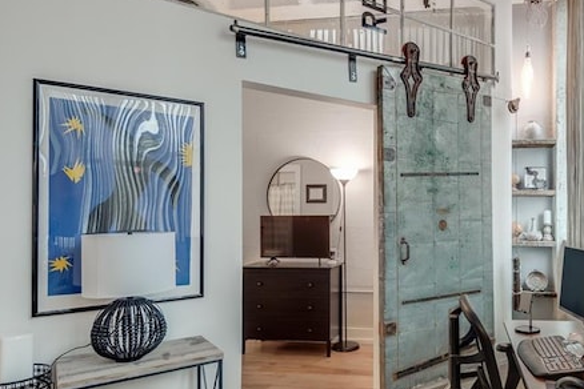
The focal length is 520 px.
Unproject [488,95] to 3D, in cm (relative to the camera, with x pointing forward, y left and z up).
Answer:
(476, -185, 93)

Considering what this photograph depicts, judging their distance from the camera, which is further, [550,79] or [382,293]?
[550,79]

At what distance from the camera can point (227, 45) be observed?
10.9 ft

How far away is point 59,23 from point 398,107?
2.46 m

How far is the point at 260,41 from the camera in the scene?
3435mm

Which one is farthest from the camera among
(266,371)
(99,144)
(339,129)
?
(339,129)

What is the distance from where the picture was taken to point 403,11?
4318mm

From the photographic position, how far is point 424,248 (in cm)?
430

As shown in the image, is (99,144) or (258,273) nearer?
(99,144)

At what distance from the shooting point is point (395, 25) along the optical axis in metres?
4.29

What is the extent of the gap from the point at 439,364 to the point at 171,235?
274 centimetres

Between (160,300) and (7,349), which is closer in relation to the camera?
(7,349)

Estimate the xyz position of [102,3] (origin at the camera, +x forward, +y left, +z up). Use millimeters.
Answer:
(2902, 1021, 1038)

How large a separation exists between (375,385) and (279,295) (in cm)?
152

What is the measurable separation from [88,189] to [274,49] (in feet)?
4.84

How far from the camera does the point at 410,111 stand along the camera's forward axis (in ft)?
13.8

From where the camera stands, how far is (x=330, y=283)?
207 inches

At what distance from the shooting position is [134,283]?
8.68 ft

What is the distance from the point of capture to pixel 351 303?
19.1 feet

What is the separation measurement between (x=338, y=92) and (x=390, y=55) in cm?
62

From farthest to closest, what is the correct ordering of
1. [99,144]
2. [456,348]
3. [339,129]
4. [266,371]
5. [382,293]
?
1. [339,129]
2. [266,371]
3. [382,293]
4. [99,144]
5. [456,348]

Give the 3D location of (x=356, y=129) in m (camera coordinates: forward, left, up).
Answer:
(5.74, -0.72, 0.72)

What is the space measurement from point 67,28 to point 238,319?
1.93 meters
